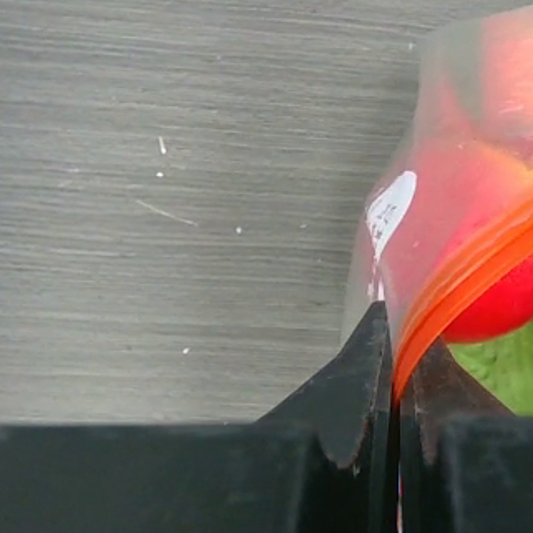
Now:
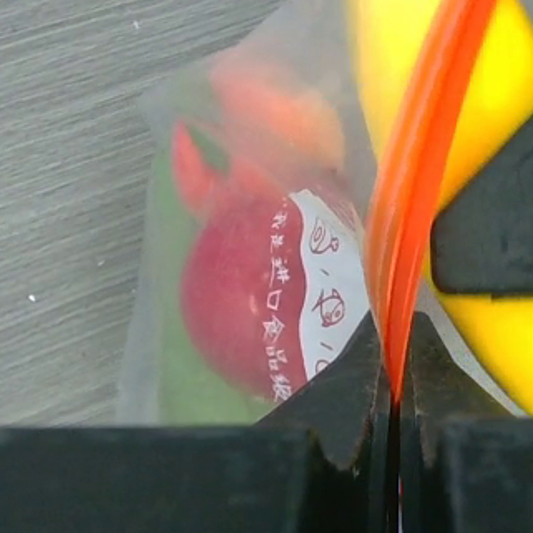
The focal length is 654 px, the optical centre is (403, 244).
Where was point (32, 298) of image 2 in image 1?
[238, 230]
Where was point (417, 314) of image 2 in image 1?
moved
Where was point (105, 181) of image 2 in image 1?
[334, 162]
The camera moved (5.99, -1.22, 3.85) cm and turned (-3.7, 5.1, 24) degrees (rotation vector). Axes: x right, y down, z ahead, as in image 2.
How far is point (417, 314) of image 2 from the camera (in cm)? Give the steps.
In image 1: it moved, so can't triangulate
Estimated depth ≈ 13.8 cm
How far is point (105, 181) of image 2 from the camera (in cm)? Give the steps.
In image 1: (334, 162)
Lens distortion: small
Without the rotation = (334, 162) rotated by (3.7, -5.1, -24) degrees = (238, 167)
Shift in x = 238 − 105 = 133 px
Pixels from centre = 238 − 403 = -165 px
Depth = (focal length × move right − pixels from centre × move ahead) / shift = (654 × 5.99 − (-165) × 3.85) / 133 = (3917.46 − (-635.25)) / 133 = 4552.71 / 133 = 34.2 cm
